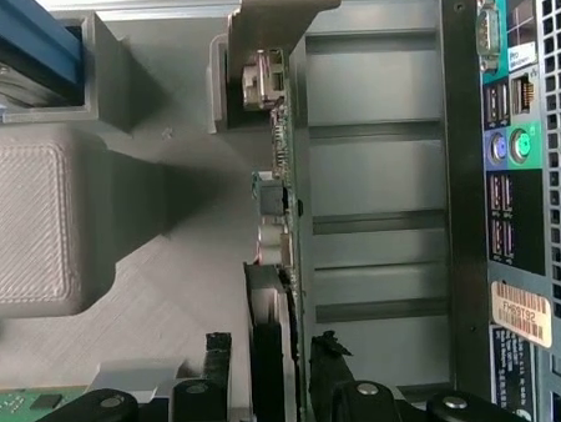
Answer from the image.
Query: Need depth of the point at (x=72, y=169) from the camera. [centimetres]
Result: 6.9 cm.
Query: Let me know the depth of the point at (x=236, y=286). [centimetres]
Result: 21.3 cm.
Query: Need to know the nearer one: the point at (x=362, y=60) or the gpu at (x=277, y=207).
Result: The gpu at (x=277, y=207).
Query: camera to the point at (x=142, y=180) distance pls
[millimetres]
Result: 159 mm.
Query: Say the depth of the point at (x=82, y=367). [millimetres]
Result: 208 mm.
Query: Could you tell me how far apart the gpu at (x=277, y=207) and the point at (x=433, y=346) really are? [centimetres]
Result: 12.7 cm.
